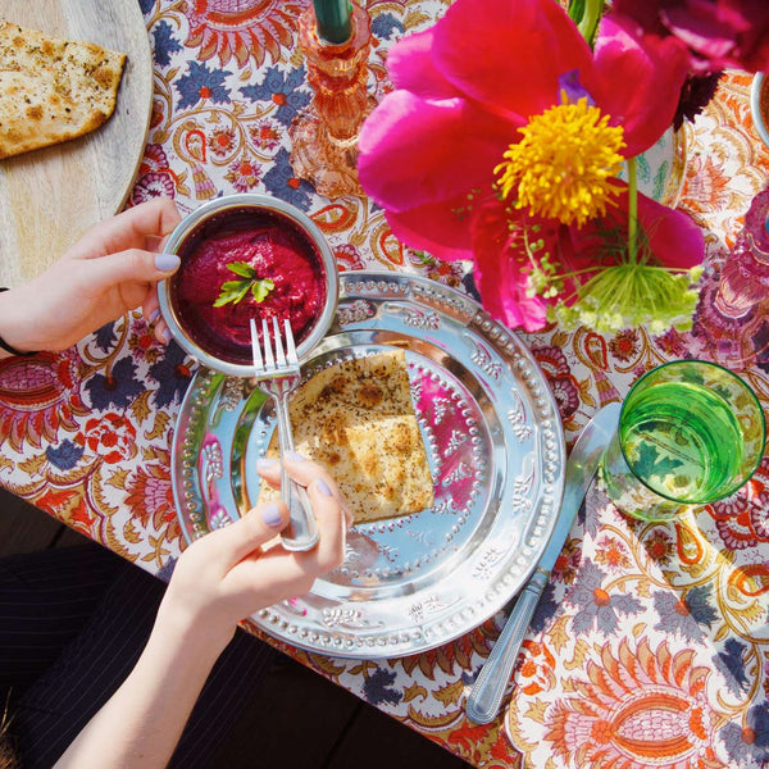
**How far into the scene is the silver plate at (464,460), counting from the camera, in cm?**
65.8 centimeters.

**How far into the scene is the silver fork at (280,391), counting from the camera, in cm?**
62.8 centimeters.

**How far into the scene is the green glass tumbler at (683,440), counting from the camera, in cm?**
65.0 centimeters.

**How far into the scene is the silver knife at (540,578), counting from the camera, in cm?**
62.8 centimeters.

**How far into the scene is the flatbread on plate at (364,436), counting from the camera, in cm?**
65.9 centimeters.

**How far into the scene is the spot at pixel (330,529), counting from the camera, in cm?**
58.3 centimeters.

